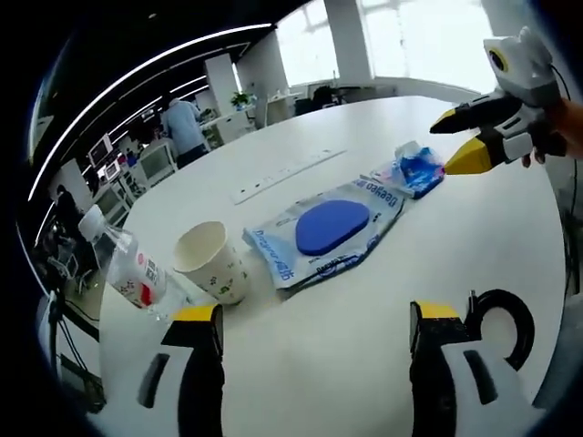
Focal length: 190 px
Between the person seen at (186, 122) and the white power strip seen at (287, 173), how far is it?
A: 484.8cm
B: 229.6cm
B
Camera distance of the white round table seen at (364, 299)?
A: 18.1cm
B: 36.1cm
A
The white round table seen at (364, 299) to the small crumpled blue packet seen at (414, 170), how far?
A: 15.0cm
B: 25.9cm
B
